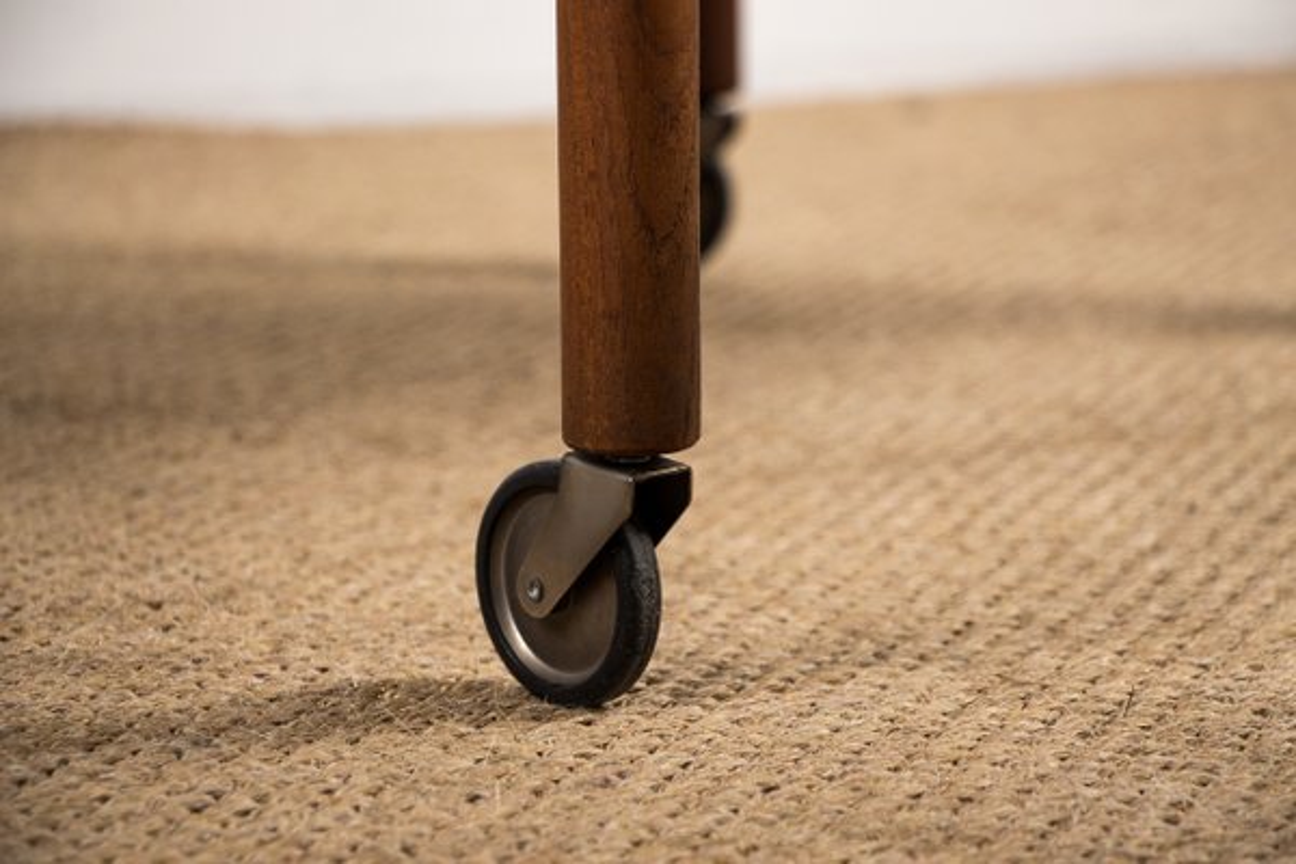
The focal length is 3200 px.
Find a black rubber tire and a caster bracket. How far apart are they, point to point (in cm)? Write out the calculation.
Black rubber tire: at (627, 599), depth ≈ 74.8 cm
Caster bracket: at (599, 519), depth ≈ 75.0 cm
Difference in the image plane ≈ 2.0 cm
Depth difference = 75.0 - 74.8 = 0.2 cm
Distance = √(difference in the image plane² + depth difference²) = √(2.0² + 0.2²) = 2.0 cm
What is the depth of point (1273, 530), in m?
0.91
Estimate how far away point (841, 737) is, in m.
0.76
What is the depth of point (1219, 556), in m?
0.89
